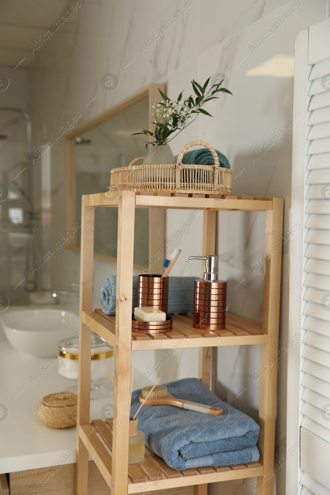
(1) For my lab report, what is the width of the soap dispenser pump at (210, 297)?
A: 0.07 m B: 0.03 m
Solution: A
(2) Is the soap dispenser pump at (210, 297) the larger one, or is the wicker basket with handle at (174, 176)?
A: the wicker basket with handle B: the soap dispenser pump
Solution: A
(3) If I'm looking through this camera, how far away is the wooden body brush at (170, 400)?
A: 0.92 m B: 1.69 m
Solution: B
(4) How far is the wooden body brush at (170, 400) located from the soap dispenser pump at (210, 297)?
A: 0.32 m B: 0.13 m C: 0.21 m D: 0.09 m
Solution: A
